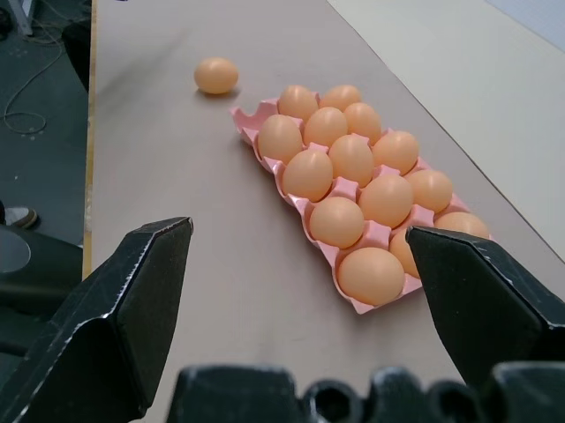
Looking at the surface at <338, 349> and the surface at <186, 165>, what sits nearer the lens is the surface at <338, 349>.
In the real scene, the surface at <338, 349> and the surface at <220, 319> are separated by 8.0cm, point to point.
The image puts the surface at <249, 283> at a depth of 25.3cm.
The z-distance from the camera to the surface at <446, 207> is 28.9cm.
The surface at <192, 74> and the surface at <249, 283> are 29.3cm apart.
